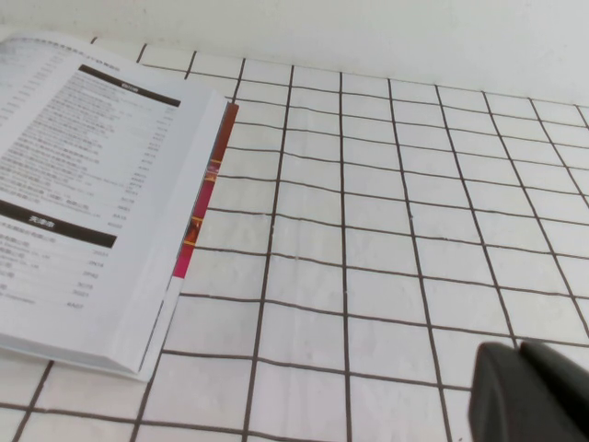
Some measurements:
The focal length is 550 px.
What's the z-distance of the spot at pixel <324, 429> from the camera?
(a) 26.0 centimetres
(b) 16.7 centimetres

(a) 26.0 centimetres

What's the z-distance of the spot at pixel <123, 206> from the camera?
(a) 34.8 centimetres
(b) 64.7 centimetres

(a) 34.8 centimetres

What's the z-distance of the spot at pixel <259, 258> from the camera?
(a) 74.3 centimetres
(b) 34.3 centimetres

(b) 34.3 centimetres

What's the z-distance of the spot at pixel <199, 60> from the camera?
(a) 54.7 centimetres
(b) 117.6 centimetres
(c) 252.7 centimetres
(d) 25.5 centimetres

(a) 54.7 centimetres

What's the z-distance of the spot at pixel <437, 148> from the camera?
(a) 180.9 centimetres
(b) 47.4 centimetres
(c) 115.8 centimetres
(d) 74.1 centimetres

(b) 47.4 centimetres

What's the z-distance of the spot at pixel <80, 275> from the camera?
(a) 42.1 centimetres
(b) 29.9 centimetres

(b) 29.9 centimetres

